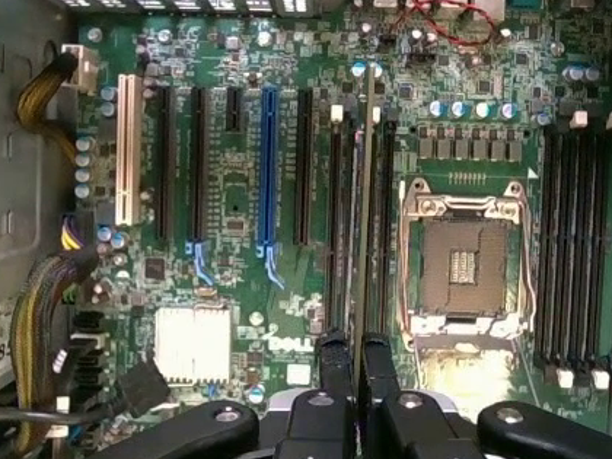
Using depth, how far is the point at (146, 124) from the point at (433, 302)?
19.9cm
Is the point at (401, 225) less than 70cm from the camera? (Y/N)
Y
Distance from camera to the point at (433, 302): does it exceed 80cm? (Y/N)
N
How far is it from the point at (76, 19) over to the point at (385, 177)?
20.4cm
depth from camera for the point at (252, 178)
33.7cm
